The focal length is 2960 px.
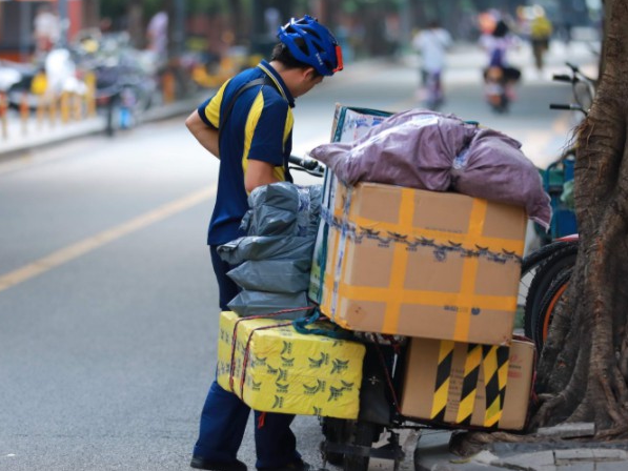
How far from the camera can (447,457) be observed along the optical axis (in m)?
11.3

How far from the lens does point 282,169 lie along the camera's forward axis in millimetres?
11384

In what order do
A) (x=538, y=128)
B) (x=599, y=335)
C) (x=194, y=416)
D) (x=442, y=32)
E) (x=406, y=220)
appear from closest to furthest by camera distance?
1. (x=406, y=220)
2. (x=599, y=335)
3. (x=194, y=416)
4. (x=538, y=128)
5. (x=442, y=32)

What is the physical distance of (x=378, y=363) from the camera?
1088 cm

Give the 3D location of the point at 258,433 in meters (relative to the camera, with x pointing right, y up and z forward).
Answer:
(-0.21, -0.76, 11.36)

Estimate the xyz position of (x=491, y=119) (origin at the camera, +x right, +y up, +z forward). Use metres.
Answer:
(3.40, 2.23, 56.61)

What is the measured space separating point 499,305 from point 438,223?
1.24 feet

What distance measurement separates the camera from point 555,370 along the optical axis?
12.4 meters

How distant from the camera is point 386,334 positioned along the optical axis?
10.7 metres

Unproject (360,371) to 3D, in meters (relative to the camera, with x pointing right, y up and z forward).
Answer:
(0.16, -0.48, 10.51)

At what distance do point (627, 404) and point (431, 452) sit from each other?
2.64 feet

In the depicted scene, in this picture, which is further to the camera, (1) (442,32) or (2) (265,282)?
(1) (442,32)

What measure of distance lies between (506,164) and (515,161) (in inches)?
2.9

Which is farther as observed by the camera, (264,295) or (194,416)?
(194,416)

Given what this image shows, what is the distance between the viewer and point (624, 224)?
12360 mm

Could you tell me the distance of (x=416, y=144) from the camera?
10100mm

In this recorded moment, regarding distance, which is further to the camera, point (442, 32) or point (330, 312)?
point (442, 32)

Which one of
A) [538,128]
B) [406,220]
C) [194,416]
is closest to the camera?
[406,220]

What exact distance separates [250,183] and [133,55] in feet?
159

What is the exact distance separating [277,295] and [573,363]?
187cm

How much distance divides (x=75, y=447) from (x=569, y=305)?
228 centimetres

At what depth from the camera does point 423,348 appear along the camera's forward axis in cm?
1072

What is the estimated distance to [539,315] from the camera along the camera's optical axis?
14.1 meters
